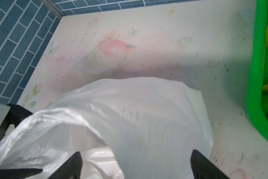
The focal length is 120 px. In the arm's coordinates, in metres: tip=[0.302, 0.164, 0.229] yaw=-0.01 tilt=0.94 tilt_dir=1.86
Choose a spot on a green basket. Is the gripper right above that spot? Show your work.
Green basket: pixel (255, 72)
Spot straight below the gripper: (166, 147)
Offset right in the picture ≈ 0.164 m
Offset up in the picture ≈ 0.106 m
Picture right, in the arm's axes = (cos(yaw), sin(yaw)) = (cos(-0.01), sin(-0.01)) = (1.000, -0.010)
Picture up, in the arm's axes = (-sin(yaw), cos(yaw)) = (0.010, 1.000)
Move = offset right × picture right + offset up × picture up = 0.164 × (1.000, -0.010) + 0.106 × (0.010, 1.000) = (0.165, 0.104) m
Target = tip + move = (0.302, 0.164) + (0.165, 0.104) = (0.467, 0.268) m
Distance to move = √(0.165² + 0.104²) = 0.195 m
Lined up (within 0.02 m)? 0.195 ≥ 0.02, so no
